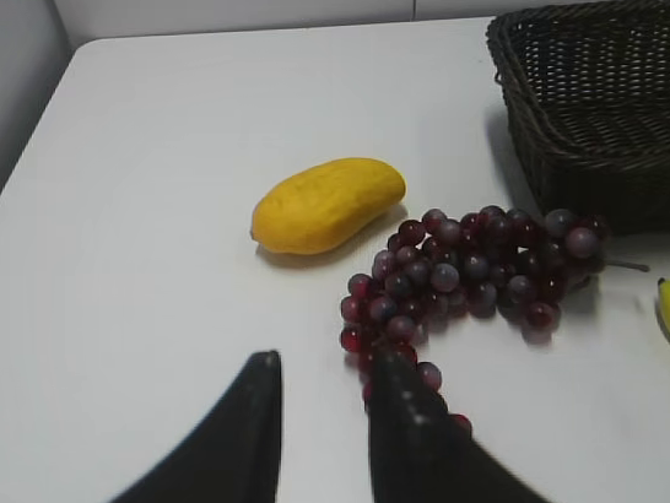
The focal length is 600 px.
Query: Give the depth of pixel (271, 147) relative to the camera. (Unit: centimeters) Reply in plain English.
Result: The distance from the camera to pixel (271, 147) is 53.3 centimetres.
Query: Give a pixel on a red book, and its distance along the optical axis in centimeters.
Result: I can't see the red book here.
